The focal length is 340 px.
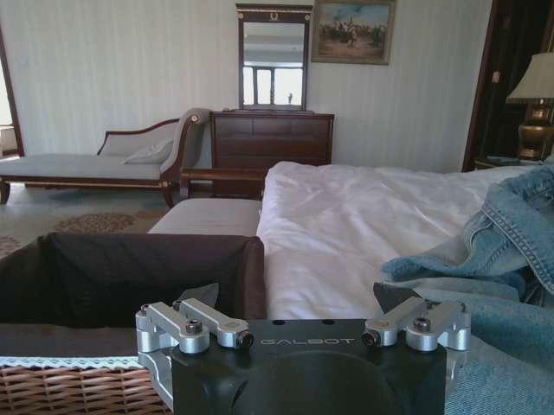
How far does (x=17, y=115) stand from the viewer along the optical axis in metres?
3.621

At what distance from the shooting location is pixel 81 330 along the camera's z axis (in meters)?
0.391

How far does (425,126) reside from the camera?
12.259ft

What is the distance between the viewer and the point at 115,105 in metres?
3.613

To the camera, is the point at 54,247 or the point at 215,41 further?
the point at 215,41

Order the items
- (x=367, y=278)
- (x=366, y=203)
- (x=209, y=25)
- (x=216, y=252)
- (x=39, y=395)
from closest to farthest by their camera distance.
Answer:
(x=39, y=395) < (x=367, y=278) < (x=216, y=252) < (x=366, y=203) < (x=209, y=25)

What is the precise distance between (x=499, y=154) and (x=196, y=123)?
3150 millimetres

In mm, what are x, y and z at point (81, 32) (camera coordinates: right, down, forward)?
(-1986, -1811, 3410)

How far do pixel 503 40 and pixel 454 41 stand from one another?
0.436 meters

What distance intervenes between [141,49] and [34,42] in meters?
1.076

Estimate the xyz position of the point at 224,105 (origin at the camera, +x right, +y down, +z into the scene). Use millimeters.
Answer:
(-577, -1138, 3632)

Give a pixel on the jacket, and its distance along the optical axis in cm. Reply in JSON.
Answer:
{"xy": [502, 251], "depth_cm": 43.2}

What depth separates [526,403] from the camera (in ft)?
0.846

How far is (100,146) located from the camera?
146.97 inches

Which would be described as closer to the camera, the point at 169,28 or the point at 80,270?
the point at 80,270

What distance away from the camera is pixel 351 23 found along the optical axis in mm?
3412

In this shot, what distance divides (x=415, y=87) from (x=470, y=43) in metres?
0.679

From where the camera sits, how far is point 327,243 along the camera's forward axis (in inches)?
28.98
